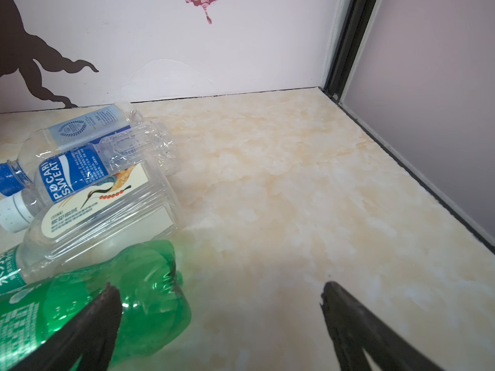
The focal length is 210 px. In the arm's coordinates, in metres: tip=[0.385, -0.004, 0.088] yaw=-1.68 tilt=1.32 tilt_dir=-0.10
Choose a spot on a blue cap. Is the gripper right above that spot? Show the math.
Blue cap: pixel (2, 175)
Where the gripper would land: (223, 340)
Gap right in the picture ≈ -0.222 m
Gap up in the picture ≈ 0.125 m
Picture right, in the arm's axes = (cos(yaw), sin(yaw)) = (cos(-1.68), sin(-1.68)) = (-0.109, -0.994)
Picture up, in the arm's axes = (-sin(yaw), cos(yaw)) = (0.994, -0.109)
Move = gap right * picture right + gap up * picture up = -0.222 * (-0.109, -0.994) + 0.125 * (0.994, -0.109) = (0.148, 0.207) m
Goal = tip + move = (0.385, -0.004) + (0.148, 0.207) = (0.533, 0.203) m
Distance to move = sqrt(0.148^2 + 0.207^2) = 0.254 m
Lined up (within 0.02 m)? 0.254 >= 0.02, so no
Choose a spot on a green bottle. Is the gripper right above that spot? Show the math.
Green bottle: pixel (12, 323)
Where the gripper would land: (223, 340)
Gap right in the picture ≈ -0.103 m
Gap up in the picture ≈ -0.004 m
Picture right, in the arm's axes = (cos(yaw), sin(yaw)) = (cos(-1.68), sin(-1.68)) = (-0.109, -0.994)
Picture up, in the arm's axes = (-sin(yaw), cos(yaw)) = (0.994, -0.109)
Move = gap right * picture right + gap up * picture up = -0.103 * (-0.109, -0.994) + (-0.004) * (0.994, -0.109) = (0.007, 0.103) m
Goal = tip + move = (0.385, -0.004) + (0.007, 0.103) = (0.392, 0.099) m
Distance to move = sqrt(0.007^2 + 0.103^2) = 0.103 m
Lined up (within 0.02 m)? 0.103 >= 0.02, so no
